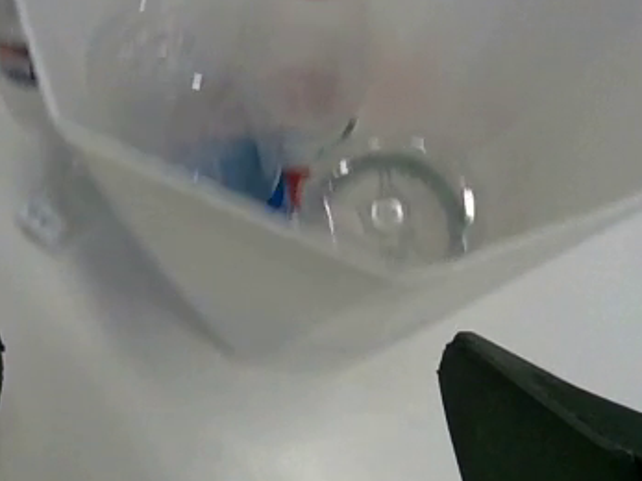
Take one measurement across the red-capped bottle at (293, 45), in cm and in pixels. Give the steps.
Actual size ~ 5.4 cm
Edges: (241, 45), (367, 45)
Apparent size = 367 - 241 = 126 px
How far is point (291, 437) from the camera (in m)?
0.419
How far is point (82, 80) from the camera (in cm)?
26.1
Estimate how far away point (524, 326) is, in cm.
44.3
